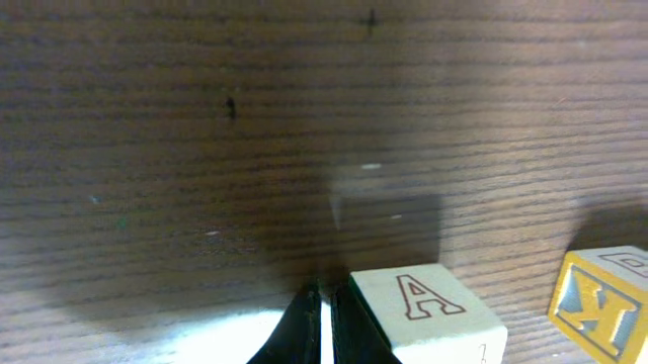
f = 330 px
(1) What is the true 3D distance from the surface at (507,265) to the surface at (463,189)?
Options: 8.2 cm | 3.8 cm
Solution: 3.8 cm
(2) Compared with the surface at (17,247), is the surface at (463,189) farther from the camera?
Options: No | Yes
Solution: Yes
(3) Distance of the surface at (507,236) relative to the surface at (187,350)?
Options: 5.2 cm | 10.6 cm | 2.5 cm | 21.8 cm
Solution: 10.6 cm
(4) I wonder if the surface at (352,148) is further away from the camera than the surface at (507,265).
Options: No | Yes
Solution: No
